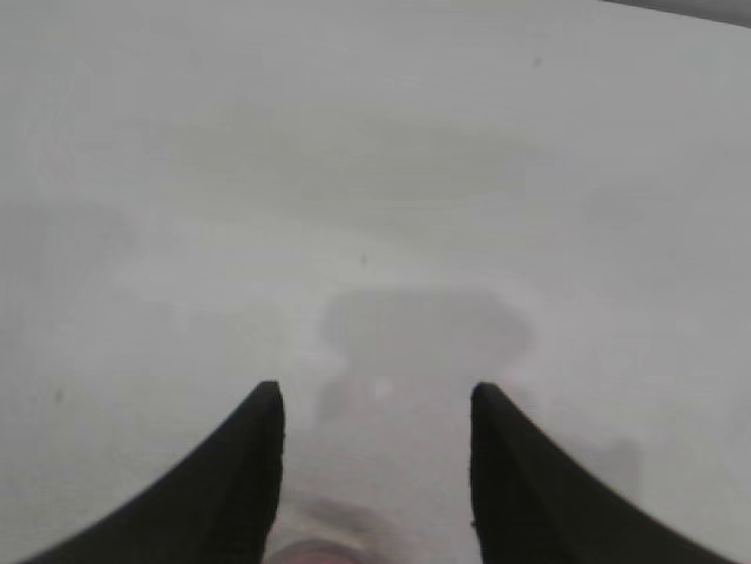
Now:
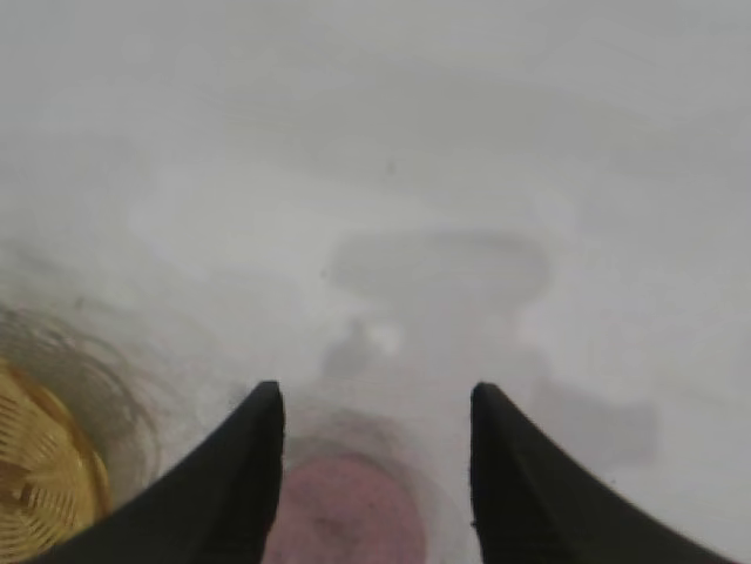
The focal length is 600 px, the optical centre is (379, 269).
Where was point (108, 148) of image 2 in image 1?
[95, 245]
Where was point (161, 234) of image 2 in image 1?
[144, 327]
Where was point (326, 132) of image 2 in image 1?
[304, 226]
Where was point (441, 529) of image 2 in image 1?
out of view
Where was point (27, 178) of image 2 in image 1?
[15, 274]
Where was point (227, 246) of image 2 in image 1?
[208, 337]
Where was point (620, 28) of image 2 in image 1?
[572, 130]
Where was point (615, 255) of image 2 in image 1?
[579, 340]
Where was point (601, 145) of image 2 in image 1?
[560, 236]
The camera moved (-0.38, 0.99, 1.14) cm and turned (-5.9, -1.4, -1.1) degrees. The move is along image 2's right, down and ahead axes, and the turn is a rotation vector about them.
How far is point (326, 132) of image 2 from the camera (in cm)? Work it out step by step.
In image 1: (304, 226)
Lens distortion: small
With the camera's turn undone = (304, 226) rotated by (5.9, 1.4, 1.1) degrees = (319, 162)
Disparity in y = 162 − 132 = 30 px
Pixels from centre = 162 − 269 = -107 px
Depth = (focal length × move down − pixels from centre × move ahead) ÷ disparity = (600 × 0.99 − (-107) × 1.14) ÷ 30 = (594 − (-121.98)) ÷ 30 = 715.98 ÷ 30 = 23.9 cm
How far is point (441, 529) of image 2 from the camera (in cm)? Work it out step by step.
In image 1: out of view, so can't triangulate
Depth ≈ 21.9 cm
